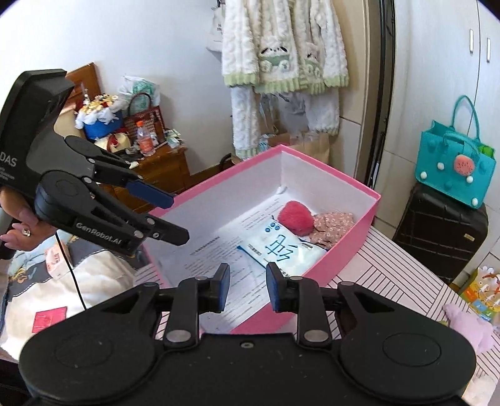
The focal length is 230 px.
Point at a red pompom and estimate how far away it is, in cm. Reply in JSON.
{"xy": [296, 216], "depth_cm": 37.5}
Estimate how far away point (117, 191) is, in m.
0.979
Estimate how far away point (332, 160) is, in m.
1.293
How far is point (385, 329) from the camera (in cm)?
5.2
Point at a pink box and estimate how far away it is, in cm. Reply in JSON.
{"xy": [221, 209], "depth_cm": 39.2}
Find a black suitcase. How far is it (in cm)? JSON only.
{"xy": [438, 230], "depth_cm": 62.4}
